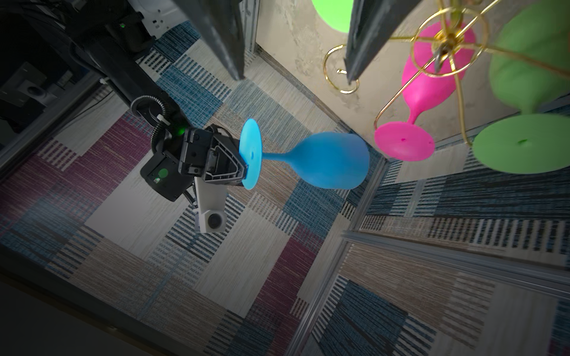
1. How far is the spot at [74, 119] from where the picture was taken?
Maybe 62 centimeters.
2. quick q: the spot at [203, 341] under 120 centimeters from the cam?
yes
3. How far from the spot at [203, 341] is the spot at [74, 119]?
It's about 77 centimeters.
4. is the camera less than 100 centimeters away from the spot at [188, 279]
yes
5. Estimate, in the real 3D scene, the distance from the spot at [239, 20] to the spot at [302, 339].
About 87 centimeters, straight-line.
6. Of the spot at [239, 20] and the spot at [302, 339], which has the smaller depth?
It looks like the spot at [239, 20] is nearer.
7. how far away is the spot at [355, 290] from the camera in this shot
Looks like 65 centimeters.
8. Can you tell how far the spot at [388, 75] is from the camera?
Somewhere near 58 centimeters.
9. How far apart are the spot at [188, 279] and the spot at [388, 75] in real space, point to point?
85 centimeters or so.
